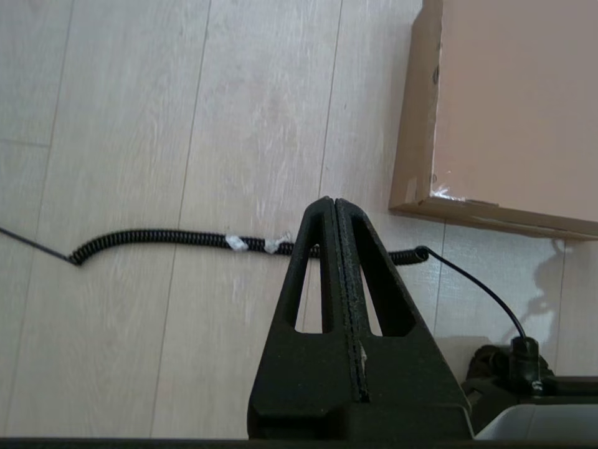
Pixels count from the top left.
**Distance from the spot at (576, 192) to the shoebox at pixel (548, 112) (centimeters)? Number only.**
10.3

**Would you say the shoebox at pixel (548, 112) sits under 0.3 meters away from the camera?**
no

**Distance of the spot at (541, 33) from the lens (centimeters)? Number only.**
50.4

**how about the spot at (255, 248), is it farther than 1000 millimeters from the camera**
no

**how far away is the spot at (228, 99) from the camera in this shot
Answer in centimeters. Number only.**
60.8

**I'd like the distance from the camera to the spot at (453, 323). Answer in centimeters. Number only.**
62.3

